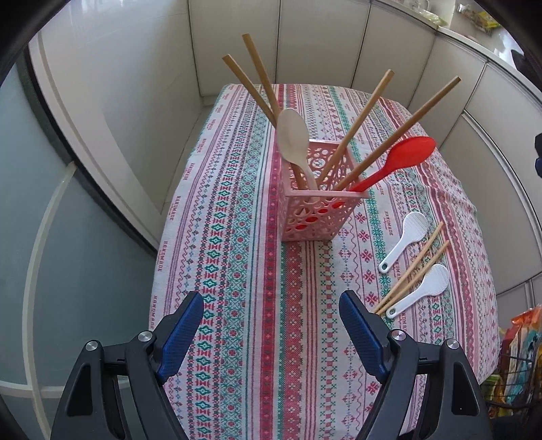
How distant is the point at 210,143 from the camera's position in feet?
1.124

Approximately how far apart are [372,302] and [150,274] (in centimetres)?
42.2

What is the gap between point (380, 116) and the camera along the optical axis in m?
0.438

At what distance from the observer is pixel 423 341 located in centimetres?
20.4

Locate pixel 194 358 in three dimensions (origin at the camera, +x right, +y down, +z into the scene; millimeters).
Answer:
(-85, 132, 190)

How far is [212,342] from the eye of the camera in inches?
7.92

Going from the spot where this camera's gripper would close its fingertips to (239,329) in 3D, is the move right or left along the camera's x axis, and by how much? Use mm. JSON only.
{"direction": "left", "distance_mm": 36}

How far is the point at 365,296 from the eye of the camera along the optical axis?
0.763 ft

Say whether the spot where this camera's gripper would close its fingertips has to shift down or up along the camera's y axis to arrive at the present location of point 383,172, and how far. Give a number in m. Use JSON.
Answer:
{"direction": "up", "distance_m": 0.090}

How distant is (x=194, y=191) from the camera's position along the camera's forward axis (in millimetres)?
285

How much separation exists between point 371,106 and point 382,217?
169 millimetres

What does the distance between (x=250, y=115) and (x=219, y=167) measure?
0.569 ft

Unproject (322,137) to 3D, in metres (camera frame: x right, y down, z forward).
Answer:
(0.100, -0.198, 0.370)

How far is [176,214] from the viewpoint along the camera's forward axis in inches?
10.49

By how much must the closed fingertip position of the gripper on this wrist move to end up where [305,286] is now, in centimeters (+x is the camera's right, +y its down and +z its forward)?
(3.8, 2.2, 10.5)

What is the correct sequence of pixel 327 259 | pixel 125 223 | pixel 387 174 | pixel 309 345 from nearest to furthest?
1. pixel 387 174
2. pixel 309 345
3. pixel 327 259
4. pixel 125 223

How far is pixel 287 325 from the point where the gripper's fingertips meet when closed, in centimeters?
10.6

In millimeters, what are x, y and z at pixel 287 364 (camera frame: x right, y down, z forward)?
(17, 136, 195)

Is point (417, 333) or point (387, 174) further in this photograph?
point (417, 333)

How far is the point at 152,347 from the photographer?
6.4cm

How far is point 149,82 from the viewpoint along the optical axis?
1.364 ft

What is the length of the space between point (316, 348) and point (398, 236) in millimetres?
200

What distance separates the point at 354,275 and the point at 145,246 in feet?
1.238

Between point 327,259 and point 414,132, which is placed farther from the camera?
point 414,132

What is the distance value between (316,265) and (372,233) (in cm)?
9.9

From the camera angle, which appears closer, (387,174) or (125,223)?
(387,174)

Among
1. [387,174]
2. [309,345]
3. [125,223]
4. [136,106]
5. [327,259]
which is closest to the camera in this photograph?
[387,174]
